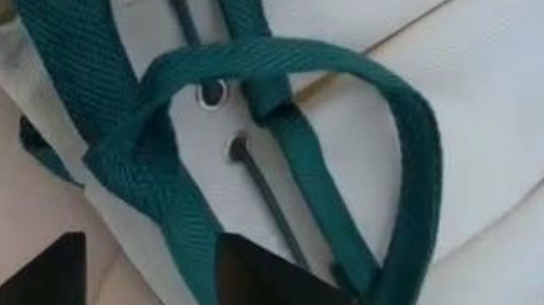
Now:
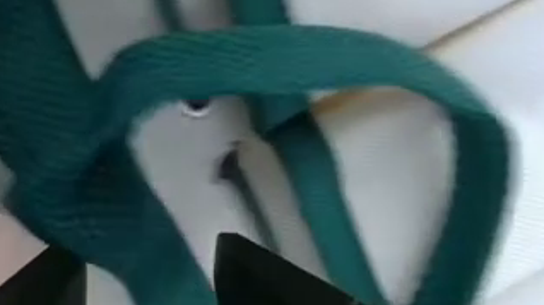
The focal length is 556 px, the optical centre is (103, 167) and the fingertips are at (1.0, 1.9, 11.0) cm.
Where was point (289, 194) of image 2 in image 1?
[284, 168]
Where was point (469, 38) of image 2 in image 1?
[397, 43]
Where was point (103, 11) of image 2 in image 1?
[145, 33]
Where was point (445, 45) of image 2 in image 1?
[380, 49]
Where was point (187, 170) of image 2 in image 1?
[207, 153]
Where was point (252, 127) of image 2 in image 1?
[251, 117]
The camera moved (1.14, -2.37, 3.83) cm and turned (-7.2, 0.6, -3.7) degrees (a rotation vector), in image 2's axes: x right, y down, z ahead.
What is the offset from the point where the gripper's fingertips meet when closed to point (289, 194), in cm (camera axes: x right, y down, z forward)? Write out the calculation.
Match in image 1: (284, 168)
Lens distortion: small
Corrected for the turn = (284, 168) rotated by (7.2, -0.6, 3.7) degrees = (281, 110)
Shift in y = 110 − 194 = -84 px
Pixels from centre = 110 − 167 = -57 px
Depth = (focal length × move down − pixels from centre × move ahead) / shift = (556 × (-2.37) − (-57) × 3.83) / (-84) = (-1317.72 − (-218.31)) / (-84) = -1099.41 / (-84) = 13.1 cm
Right of the camera = (x − centre x) × depth / focal length = (289 − 103) × 13.1 / 556 = 4.4 cm
Down from the camera = (y − centre y) × depth / focal length = (194 − 167) × 13.1 / 556 = 0.6 cm
From the fingertips = (right, down, depth) − fingertips = (4.4, 0.6, 13.1) − (1.0, 1.9, 11.0) = (3.4, -1.3, 2.1) cm
Between the fingers? no
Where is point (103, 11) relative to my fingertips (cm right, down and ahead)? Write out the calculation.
Match in image 1: (145, 33)
Lens distortion: small
Corrected for the turn = (145, 33) rotated by (7.2, -0.6, 3.7) degrees = (152, -40)
Shift in y = -40 − 11 = -51 px
Pixels from centre = -40 − 167 = -207 px
Depth = (focal length × move down − pixels from centre × move ahead) / shift = (556 × (-2.37) − (-207) × 3.83) / (-51) = (-1317.72 − (-792.81)) / (-51) = -524.91 / (-51) = 10.3 cm
Right of the camera = (x − centre x) × depth / focal length = (103 − 103) × 10.3 / 556 = 0.0 cm
Down from the camera = (y − centre y) × depth / focal length = (11 − 167) × 10.3 / 556 = -2.9 cm
From the fingertips = (right, down, depth) − fingertips = (0.0, -2.9, 10.3) − (1.0, 1.9, 11.0) = (-1.0, -4.8, -0.7) cm
Between the fingers? no
